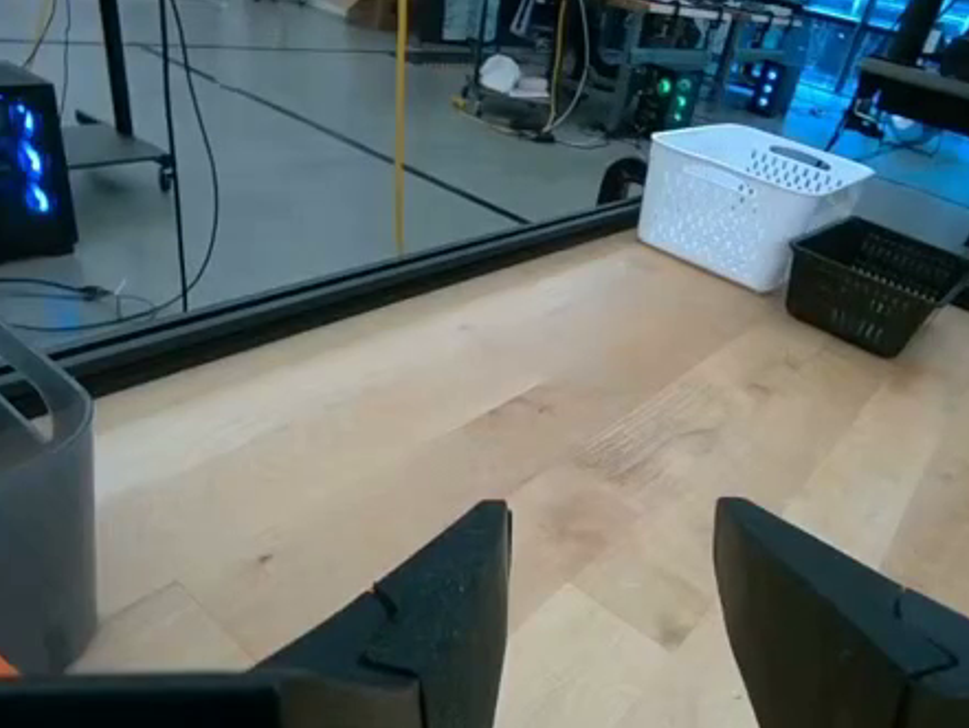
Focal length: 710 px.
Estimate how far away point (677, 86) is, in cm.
465.8
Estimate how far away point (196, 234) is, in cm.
233.7
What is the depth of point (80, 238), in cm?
223.0
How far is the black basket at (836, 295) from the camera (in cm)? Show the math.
True size ~ 9.8 cm
Edge pixels: (794, 255), (932, 311)
Size in the image = sqrt((932 - 794)**2 + (311 - 255)**2) = 149 px
Distance from the camera = focal length * true size / size in the image = 710 * 9.8 / 149 = 46.7 cm
